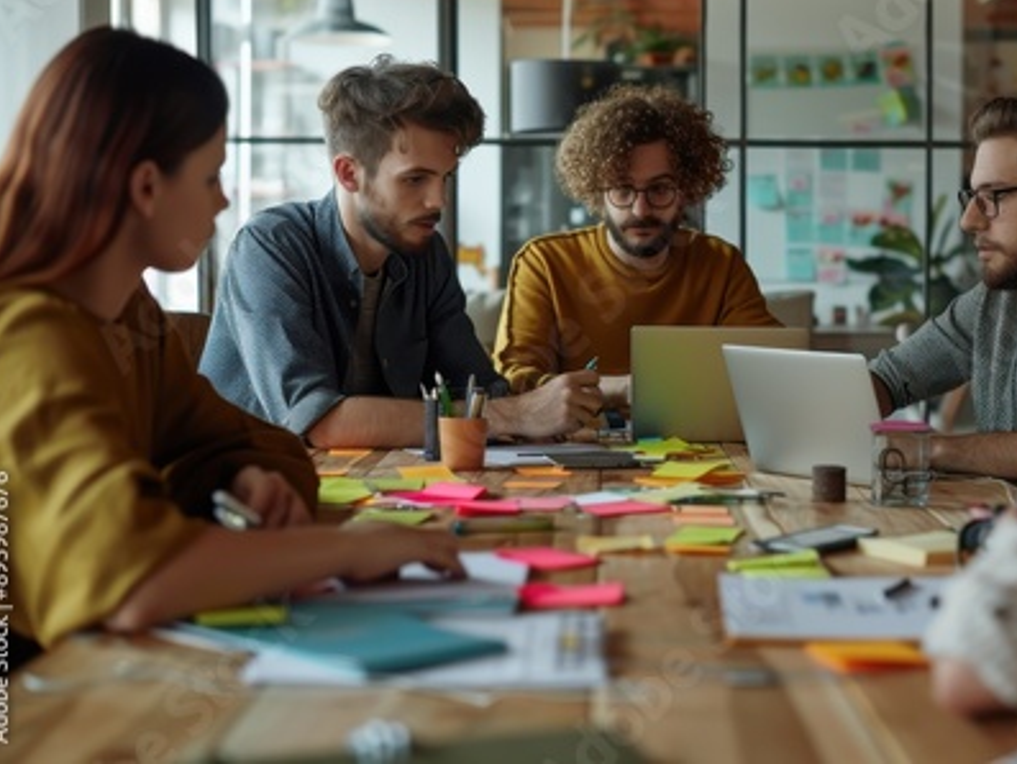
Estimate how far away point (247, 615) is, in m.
1.409
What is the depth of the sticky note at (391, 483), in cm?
236.5
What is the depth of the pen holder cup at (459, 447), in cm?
255.3
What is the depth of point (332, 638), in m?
1.326
